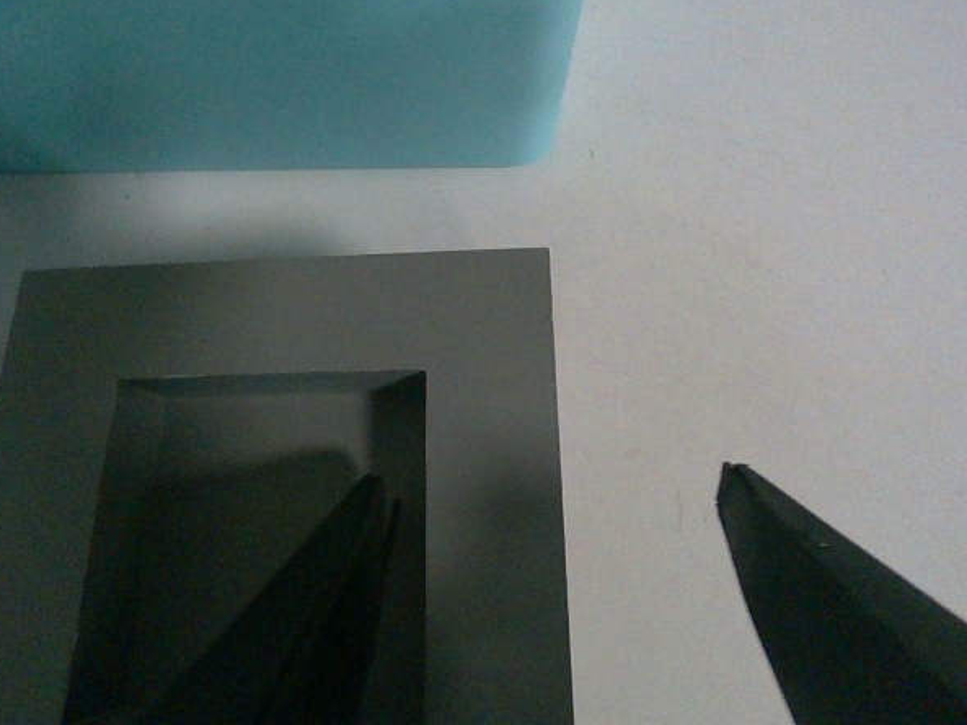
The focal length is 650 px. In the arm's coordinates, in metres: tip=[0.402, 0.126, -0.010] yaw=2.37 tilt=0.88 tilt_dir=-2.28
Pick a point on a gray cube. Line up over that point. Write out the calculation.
Gray cube: at (488, 318)
Going straight down, the gripper lands at: (523, 487)
Offset right in the image ≈ -0.005 m
Offset up in the image ≈ 0.024 m
Image right, in the arm's axes = (cos(yaw), sin(yaw)) = (cos(2.37), sin(2.37)) = (-0.717, 0.697)
Image up, in the arm's axes = (-sin(yaw), cos(yaw)) = (-0.697, -0.717)
Move = offset right × image right + offset up × image up = -0.005 × (-0.717, 0.697) + 0.024 × (-0.697, -0.717) = (-0.013, -0.021) m
Target = tip + move = (0.402, 0.126) + (-0.013, -0.021) = (0.389, 0.105) m
Distance to move = √((-0.013)² + (-0.021)²) = 0.025 m
Lined up before the move (within 0.02 m)? 0.025 ≥ 0.02, so no
